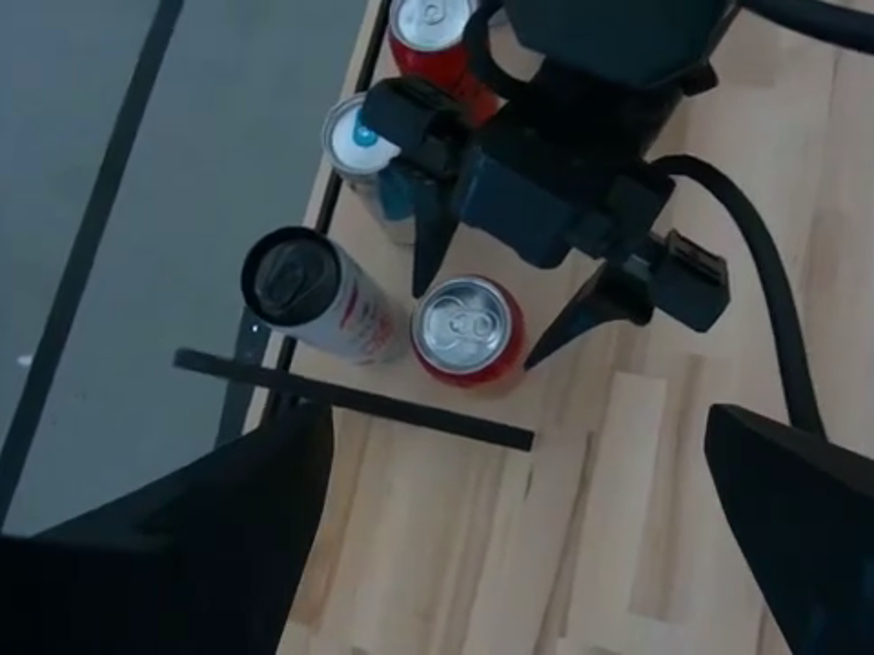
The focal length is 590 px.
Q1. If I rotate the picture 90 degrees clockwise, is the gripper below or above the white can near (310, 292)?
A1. below

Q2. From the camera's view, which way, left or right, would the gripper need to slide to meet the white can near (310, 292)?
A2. left

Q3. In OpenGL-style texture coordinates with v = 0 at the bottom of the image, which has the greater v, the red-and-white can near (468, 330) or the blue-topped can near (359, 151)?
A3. the blue-topped can

